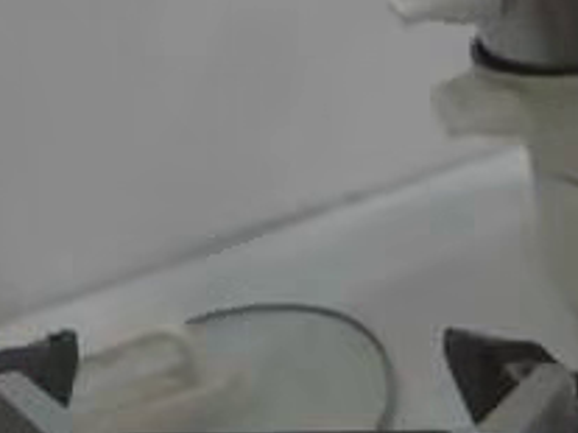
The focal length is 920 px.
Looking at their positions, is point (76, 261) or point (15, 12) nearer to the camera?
point (15, 12)

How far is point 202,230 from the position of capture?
810 millimetres

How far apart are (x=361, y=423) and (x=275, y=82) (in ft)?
1.177

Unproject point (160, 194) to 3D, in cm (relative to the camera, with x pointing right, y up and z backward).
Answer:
(-11.3, 2.0, -79.7)

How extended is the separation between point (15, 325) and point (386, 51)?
398 millimetres

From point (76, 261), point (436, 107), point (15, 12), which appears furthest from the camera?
point (76, 261)

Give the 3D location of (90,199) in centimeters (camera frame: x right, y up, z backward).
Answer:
(-17.5, 1.5, -79.6)

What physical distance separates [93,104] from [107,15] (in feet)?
0.254

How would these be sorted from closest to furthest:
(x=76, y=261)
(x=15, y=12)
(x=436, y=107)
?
(x=436, y=107) < (x=15, y=12) < (x=76, y=261)

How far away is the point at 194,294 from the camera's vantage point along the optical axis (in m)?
0.727

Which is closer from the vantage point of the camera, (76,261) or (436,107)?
(436,107)

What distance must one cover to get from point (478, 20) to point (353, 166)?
1.184 ft

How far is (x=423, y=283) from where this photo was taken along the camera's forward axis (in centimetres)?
61.4

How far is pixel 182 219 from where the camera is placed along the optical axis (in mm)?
805

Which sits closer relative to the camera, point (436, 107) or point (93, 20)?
point (436, 107)

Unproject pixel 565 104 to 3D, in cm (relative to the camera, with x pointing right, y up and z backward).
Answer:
(12.2, 5.0, -41.6)

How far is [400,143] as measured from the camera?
79.0 cm

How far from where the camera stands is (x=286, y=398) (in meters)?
0.535

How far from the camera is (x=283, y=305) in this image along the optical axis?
2.123 feet

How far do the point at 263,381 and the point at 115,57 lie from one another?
0.329m

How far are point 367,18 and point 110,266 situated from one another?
31.2 cm

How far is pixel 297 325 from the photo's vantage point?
0.613 m

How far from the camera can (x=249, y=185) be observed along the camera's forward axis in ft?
2.616
